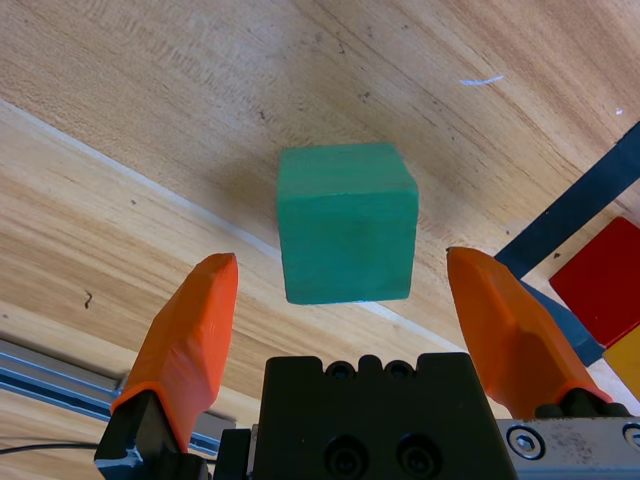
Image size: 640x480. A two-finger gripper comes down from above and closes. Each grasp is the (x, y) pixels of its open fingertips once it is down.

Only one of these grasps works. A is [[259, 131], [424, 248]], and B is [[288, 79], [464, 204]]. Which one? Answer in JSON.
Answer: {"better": "A", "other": "slips"}

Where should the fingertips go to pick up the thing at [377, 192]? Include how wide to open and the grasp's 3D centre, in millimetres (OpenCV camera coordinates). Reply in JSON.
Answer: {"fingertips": [[254, 210], [424, 202]], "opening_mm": 62, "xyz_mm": [8, -13, 143]}

